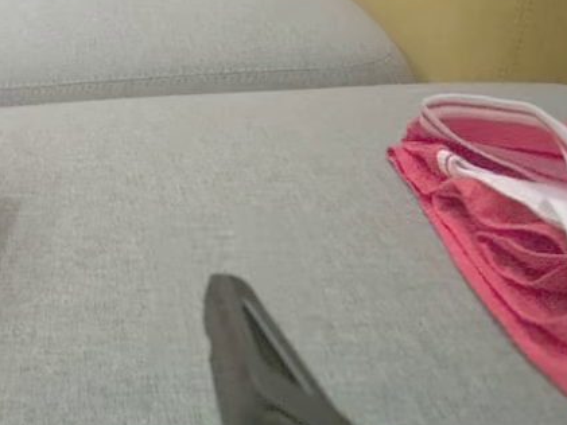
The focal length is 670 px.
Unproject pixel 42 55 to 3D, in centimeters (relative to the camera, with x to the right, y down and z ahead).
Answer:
(-22.0, -15.0, 59.8)

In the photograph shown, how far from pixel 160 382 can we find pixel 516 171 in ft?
0.59

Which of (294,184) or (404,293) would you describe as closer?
(404,293)

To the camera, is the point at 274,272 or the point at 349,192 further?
the point at 349,192

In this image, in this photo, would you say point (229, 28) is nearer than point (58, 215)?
No

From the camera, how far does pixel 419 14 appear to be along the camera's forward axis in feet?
2.40

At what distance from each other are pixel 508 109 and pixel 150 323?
177 mm

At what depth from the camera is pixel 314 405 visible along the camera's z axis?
8.6 centimetres

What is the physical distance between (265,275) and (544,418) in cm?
9.8

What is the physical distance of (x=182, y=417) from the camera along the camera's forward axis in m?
0.20

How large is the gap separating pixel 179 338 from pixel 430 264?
0.11 m

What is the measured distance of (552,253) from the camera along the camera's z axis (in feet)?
0.89

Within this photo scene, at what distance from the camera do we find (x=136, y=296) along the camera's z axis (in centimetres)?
24.4

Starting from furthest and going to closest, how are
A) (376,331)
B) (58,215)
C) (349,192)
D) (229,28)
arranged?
1. (229,28)
2. (349,192)
3. (58,215)
4. (376,331)

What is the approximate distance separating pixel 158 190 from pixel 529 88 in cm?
30.7

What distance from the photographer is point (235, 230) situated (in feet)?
0.95

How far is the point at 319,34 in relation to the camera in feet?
2.20

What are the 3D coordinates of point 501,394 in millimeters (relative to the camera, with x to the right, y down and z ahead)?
(64, 57, 231)

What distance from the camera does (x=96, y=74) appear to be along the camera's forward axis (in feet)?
1.94

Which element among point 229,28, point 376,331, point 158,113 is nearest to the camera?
point 376,331

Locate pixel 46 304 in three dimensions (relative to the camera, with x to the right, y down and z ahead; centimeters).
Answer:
(-8.5, 3.4, 23.3)

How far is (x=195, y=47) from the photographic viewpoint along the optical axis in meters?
0.62

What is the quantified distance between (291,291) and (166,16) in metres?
0.48
